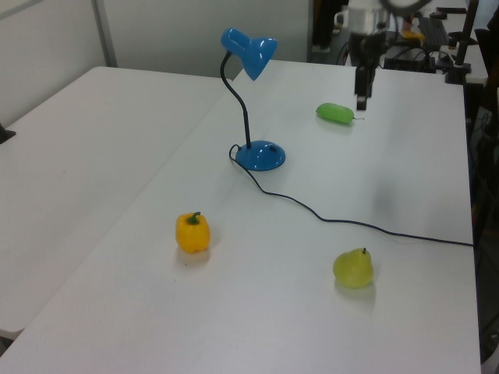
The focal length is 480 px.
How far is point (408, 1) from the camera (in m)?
0.845
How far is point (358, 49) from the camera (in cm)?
101.8
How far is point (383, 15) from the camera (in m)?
0.973
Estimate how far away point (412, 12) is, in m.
0.866
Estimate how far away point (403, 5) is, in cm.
85.2
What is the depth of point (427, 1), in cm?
84.5
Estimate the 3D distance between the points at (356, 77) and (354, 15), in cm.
12.5
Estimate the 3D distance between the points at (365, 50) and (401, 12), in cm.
14.4
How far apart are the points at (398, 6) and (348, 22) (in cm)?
16.3
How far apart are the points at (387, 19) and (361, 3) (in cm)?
6.8
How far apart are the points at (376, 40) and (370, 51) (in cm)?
2.6
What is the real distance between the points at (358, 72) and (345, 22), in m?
0.117
